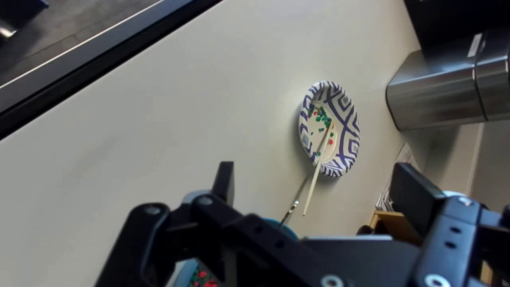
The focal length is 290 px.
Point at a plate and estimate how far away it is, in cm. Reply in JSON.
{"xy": [328, 109], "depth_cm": 49.6}
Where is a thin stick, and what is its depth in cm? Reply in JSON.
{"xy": [324, 140], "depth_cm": 48.1}
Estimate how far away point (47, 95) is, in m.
0.29
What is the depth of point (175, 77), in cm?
32.5
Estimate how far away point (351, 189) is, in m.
0.53
